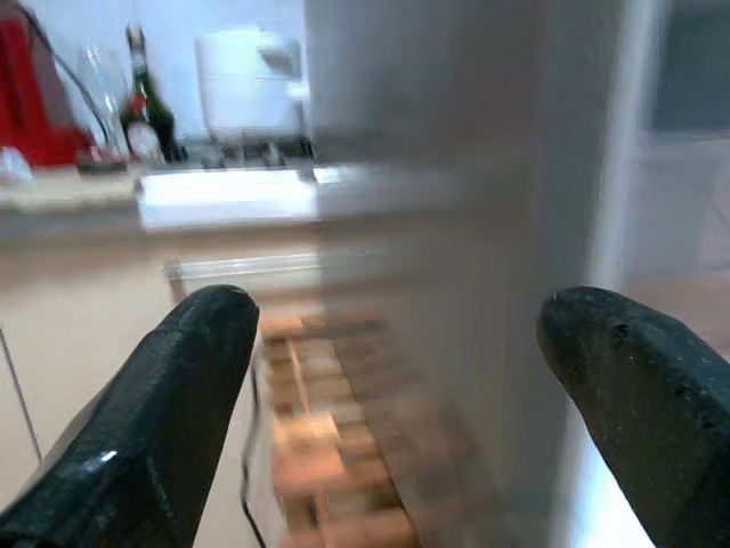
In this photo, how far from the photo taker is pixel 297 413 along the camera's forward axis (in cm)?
39.8

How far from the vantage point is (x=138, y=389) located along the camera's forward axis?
0.201 feet

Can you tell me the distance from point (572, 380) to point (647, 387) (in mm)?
22

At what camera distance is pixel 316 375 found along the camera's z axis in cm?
46.8

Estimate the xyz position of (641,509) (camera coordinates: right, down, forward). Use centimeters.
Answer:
(4.6, 3.9, 7.3)

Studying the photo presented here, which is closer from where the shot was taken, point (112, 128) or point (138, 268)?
point (138, 268)

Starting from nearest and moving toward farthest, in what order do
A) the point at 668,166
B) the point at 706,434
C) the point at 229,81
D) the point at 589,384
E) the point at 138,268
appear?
the point at 706,434, the point at 589,384, the point at 668,166, the point at 138,268, the point at 229,81

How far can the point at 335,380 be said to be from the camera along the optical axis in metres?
0.457

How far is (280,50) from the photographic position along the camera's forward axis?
75.9 cm

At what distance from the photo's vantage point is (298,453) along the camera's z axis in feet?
1.124

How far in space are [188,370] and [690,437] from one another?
0.071 metres

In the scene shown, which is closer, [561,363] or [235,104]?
[561,363]

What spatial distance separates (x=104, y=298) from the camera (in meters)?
0.527

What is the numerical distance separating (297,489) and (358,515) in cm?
4.5

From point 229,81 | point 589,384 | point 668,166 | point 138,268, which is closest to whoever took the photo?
point 589,384

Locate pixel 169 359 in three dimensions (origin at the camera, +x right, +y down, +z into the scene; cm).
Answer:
(-2.8, 1.3, 6.7)

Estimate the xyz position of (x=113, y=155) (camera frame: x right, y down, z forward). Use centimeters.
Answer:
(-46.4, -21.7, 85.8)

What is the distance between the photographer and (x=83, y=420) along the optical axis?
58 mm

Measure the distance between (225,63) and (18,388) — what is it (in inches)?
22.20

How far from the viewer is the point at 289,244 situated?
0.549 meters

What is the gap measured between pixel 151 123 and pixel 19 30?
0.739ft

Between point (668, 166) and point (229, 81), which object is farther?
point (229, 81)

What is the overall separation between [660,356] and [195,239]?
0.516 metres
